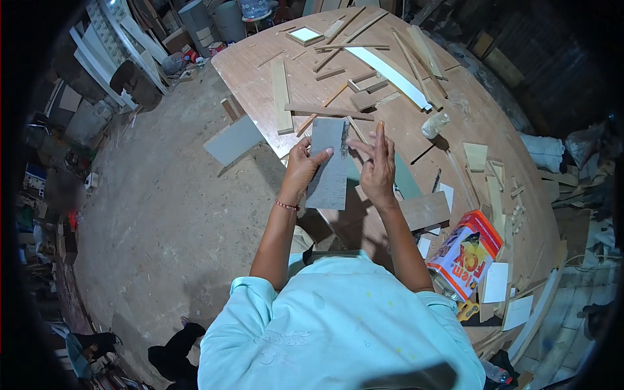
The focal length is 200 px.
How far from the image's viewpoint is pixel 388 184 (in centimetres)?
32.8

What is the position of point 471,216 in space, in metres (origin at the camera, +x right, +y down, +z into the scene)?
(0.465, 0.047, 0.497)

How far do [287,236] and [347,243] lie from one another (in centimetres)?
25.7

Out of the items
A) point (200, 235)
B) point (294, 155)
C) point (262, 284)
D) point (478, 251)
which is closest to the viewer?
point (262, 284)

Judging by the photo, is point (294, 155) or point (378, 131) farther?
point (294, 155)

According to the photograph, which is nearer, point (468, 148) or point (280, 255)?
point (280, 255)

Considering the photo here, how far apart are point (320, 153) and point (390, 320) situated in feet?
0.950

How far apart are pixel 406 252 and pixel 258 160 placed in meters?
1.318

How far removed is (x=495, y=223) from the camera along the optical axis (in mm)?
580

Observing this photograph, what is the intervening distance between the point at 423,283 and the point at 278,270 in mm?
284

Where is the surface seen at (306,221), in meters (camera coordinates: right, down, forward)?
(-0.113, 0.133, 1.367)

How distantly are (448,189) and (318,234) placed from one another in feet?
3.032

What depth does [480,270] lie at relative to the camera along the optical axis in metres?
0.442

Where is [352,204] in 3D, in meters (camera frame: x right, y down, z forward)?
(0.088, 0.009, 0.595)

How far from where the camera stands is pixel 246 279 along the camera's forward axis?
0.935 ft

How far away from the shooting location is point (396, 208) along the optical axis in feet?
1.143

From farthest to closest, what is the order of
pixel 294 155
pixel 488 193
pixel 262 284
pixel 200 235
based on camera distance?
1. pixel 200 235
2. pixel 488 193
3. pixel 294 155
4. pixel 262 284

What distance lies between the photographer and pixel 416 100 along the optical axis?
2.189ft

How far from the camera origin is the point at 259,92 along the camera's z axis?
26.52 inches

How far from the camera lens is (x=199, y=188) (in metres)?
1.368

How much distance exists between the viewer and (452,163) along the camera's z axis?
63.2cm

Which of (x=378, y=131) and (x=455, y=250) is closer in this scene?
(x=378, y=131)

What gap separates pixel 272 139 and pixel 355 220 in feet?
1.222
